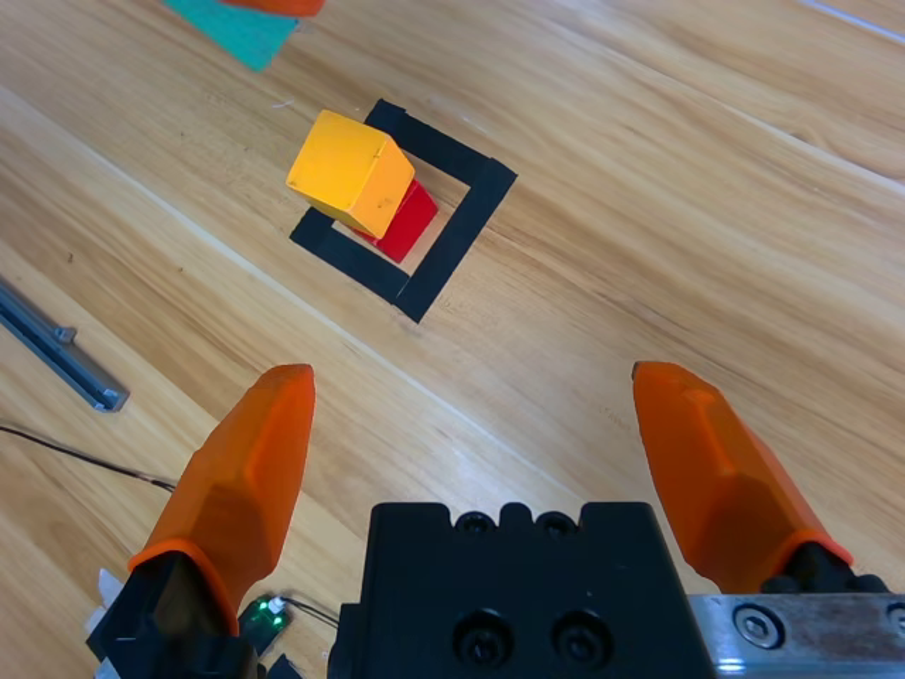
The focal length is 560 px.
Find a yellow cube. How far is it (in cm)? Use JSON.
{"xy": [351, 171], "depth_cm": 25.0}
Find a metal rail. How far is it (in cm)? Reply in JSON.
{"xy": [55, 347], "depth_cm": 35.8}
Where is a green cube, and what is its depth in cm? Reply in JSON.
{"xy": [234, 30], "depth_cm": 37.0}
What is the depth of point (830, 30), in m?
0.285
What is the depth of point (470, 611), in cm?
6.8
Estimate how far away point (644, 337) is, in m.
0.291
